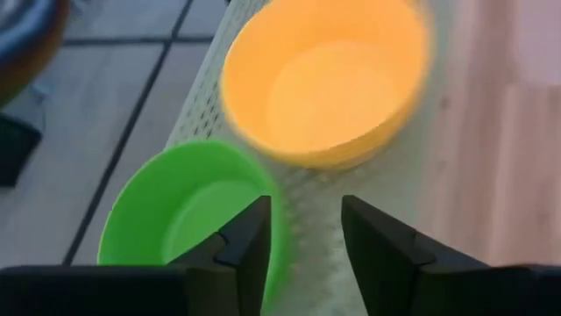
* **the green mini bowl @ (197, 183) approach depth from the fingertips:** 104 millimeters
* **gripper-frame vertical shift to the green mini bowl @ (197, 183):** down: 37 millimeters
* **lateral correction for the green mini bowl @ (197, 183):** left
